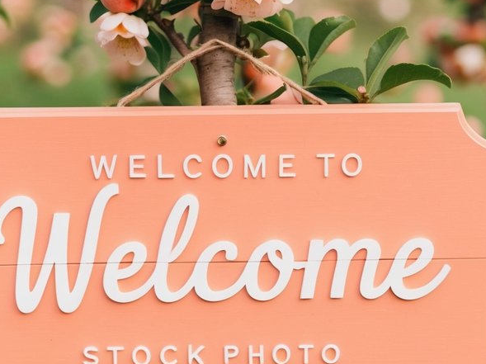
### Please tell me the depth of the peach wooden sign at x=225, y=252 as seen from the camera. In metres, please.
1.237 metres

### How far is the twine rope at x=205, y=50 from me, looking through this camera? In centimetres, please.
125.3 centimetres

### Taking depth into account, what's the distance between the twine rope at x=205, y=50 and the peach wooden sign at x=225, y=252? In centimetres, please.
16.9 centimetres

